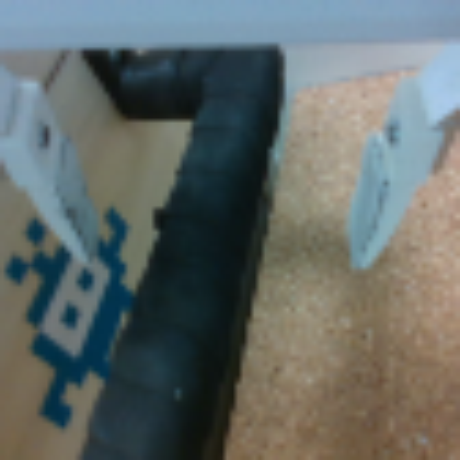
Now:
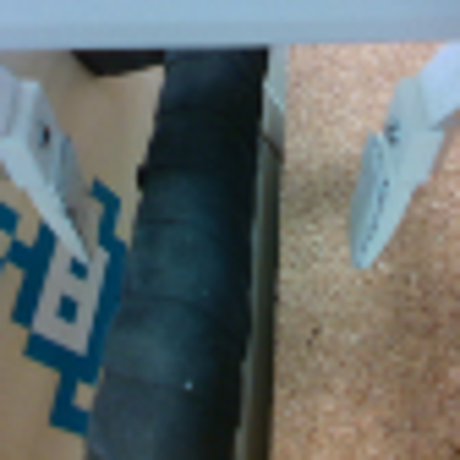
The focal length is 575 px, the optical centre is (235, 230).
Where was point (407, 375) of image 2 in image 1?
[351, 420]
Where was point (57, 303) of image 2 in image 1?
[62, 311]
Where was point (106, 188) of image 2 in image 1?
[119, 217]
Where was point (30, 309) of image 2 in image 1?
[41, 313]
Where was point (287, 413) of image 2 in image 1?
[240, 439]
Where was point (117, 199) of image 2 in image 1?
[127, 226]
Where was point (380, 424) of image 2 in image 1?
out of view
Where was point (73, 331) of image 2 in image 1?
[72, 336]
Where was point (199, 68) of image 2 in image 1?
[221, 139]
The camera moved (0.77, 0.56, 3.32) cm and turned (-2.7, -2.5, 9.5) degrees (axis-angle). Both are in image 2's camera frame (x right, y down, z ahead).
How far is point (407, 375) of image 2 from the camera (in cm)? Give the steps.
Same point in image 1: (351, 420)
Lens distortion: small
With the camera's turn undone = (351, 420) rotated by (2.7, 2.5, -9.5) degrees = (403, 369)
Parallax in y = 369 - 375 = -6 px, too small to triangulate
Depth by eye ≈ 24.0 cm
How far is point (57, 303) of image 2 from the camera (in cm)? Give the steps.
Same point in image 1: (62, 311)
Lens distortion: small
With the camera's turn undone = (62, 311) rotated by (2.7, 2.5, -9.5) degrees = (103, 308)
Parallax in x = 103 - 57 = 46 px
Pixels from centre = 103 - 235 = -132 px
Depth = (focal length × move right - pixels from centre × move ahead) / parallax = (575 × 0.77 - (-132) × 3.32) / 46 = (442.75 - (-438.24)) / 46 = 880.99 / 46 = 19.2 cm
